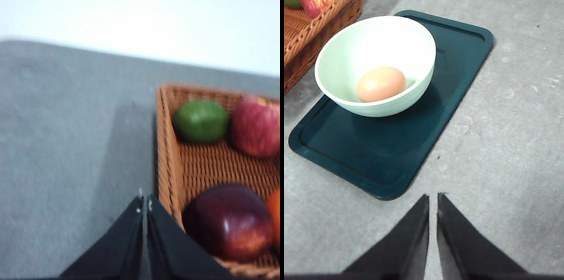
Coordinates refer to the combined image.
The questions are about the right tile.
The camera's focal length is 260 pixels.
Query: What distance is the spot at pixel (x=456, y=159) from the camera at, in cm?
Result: 28.6 cm
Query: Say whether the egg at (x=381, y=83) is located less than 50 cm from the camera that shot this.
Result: yep
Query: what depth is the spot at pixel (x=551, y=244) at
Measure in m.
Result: 0.233 m
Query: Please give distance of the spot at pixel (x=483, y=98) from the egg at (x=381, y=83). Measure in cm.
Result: 12.3 cm
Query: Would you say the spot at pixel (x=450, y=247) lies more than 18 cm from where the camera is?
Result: nope
